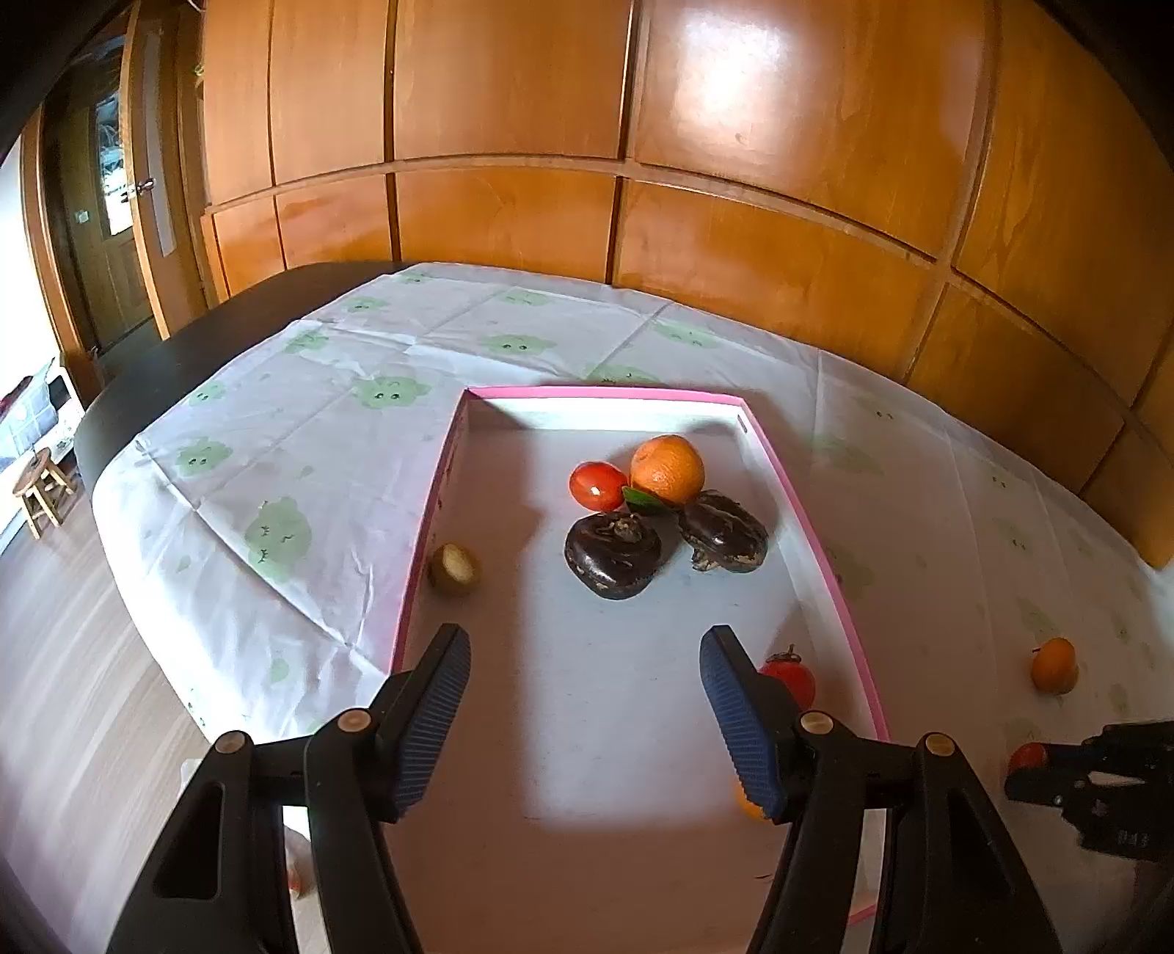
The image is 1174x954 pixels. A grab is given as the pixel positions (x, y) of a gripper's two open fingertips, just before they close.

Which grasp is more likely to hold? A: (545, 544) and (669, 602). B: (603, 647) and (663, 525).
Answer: A

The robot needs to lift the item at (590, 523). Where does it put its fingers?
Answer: [[549, 513], [687, 619]]

